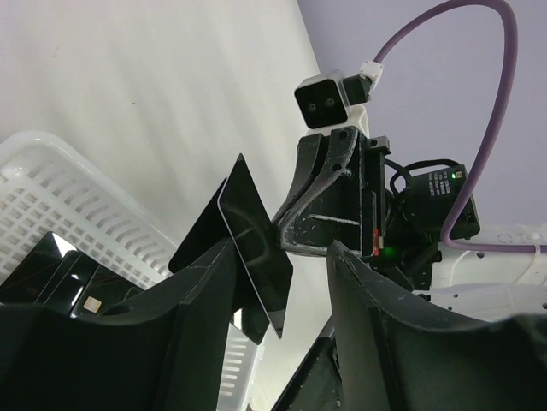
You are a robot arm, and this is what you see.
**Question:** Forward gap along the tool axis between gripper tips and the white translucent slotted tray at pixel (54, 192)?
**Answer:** 3.2 inches

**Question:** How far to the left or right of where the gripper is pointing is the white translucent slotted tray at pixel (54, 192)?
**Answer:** left by 6.6 inches

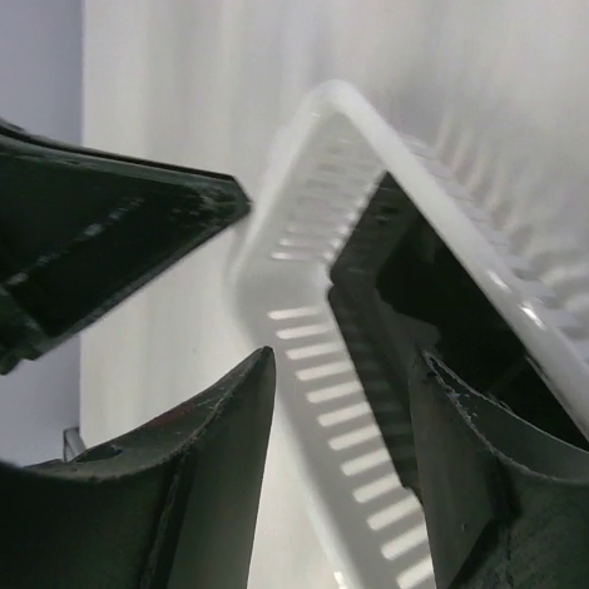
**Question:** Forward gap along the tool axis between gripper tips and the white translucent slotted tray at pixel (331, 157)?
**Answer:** 2.5 inches

